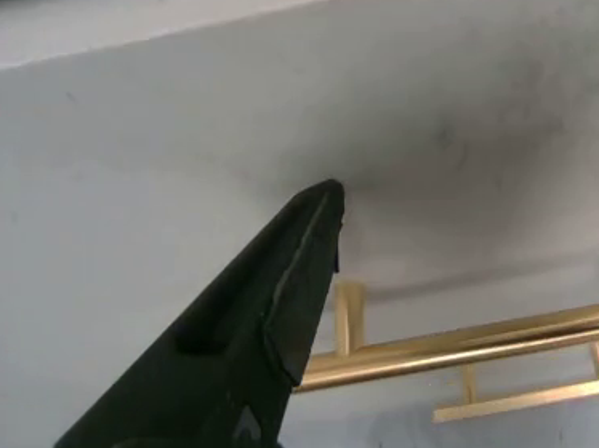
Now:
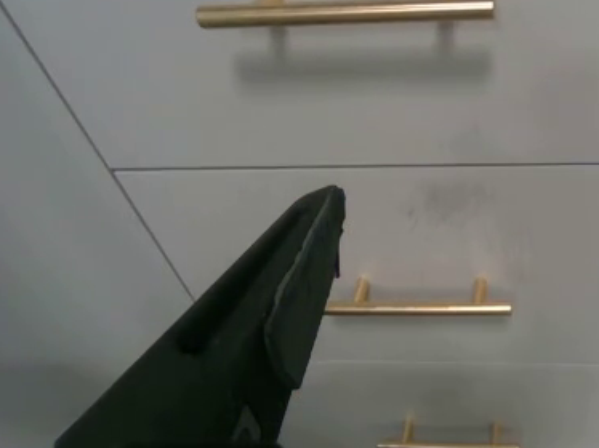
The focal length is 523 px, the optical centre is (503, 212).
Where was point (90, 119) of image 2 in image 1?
out of view
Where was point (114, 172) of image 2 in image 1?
out of view
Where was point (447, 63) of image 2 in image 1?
out of view
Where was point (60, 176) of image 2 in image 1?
out of view
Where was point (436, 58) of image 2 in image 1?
out of view
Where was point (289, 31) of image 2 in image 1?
out of view
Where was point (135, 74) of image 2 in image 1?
out of view
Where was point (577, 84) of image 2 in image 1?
out of view
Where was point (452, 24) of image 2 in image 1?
out of view
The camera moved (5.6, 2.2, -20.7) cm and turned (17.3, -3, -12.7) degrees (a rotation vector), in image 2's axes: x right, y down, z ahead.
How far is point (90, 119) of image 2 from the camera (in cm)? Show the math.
Same point in image 1: out of view, so can't triangulate
Depth ~ 31.6 cm
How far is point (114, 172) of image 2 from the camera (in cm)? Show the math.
Same point in image 1: out of view, so can't triangulate
Depth ~ 34.5 cm
